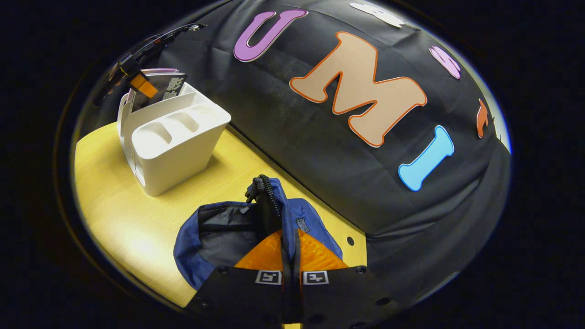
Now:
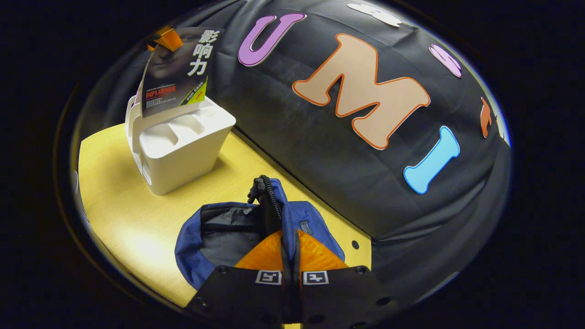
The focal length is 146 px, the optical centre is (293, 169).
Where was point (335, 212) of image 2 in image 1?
[330, 208]
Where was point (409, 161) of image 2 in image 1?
[404, 159]
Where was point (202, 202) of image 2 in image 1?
[197, 202]
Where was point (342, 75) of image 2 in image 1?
[340, 72]
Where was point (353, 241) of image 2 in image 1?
[349, 237]
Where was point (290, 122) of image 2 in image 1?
[286, 119]
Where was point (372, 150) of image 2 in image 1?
[368, 148]
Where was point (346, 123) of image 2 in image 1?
[343, 120]
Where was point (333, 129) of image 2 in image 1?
[329, 126]
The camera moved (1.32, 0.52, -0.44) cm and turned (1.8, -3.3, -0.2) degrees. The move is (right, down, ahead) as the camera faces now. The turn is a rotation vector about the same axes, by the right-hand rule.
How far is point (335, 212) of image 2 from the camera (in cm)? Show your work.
Same point in image 1: (330, 208)
Lens distortion: too large to triangulate
Depth ≈ 64.5 cm
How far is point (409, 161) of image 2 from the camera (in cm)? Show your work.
Same point in image 1: (404, 159)
Lens distortion: too large to triangulate
Depth ≈ 38.4 cm
